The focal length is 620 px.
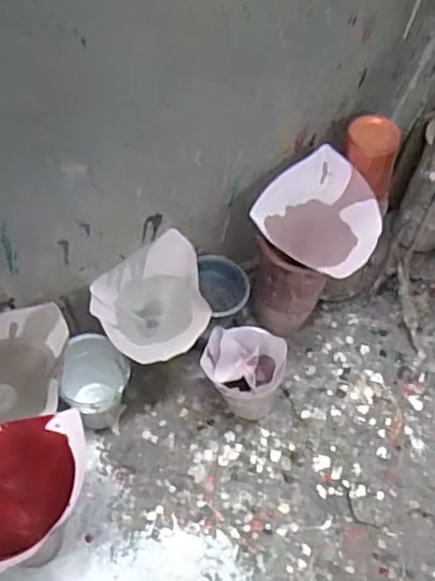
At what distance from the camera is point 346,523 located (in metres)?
0.631

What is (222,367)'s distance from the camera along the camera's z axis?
1.994ft

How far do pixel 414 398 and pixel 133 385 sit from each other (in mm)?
309

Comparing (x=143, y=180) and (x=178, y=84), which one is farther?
(x=143, y=180)

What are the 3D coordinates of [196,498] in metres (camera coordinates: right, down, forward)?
(-0.023, 0.211, 0.629)

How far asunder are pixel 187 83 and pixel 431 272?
1.511 feet

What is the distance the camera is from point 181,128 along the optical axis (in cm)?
49.4

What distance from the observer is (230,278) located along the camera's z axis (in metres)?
0.691

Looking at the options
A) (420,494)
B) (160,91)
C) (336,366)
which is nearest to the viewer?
(160,91)

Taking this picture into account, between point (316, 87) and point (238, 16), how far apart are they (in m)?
0.142

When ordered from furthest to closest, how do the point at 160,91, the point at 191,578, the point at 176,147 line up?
the point at 191,578, the point at 176,147, the point at 160,91

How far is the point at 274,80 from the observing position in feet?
1.701

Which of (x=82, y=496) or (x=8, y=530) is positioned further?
(x=82, y=496)

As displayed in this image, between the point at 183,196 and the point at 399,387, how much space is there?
0.332m

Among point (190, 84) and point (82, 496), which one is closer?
point (190, 84)

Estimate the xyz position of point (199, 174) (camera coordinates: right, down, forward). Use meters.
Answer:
(-0.017, -0.104, 0.558)

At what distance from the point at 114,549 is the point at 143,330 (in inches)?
8.58

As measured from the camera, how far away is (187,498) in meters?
0.627

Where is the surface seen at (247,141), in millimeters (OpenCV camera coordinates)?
(25, -133, 562)

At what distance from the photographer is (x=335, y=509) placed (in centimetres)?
63.6

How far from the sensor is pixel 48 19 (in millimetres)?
353

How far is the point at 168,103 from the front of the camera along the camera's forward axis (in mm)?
464

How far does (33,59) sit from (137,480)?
42.7 cm
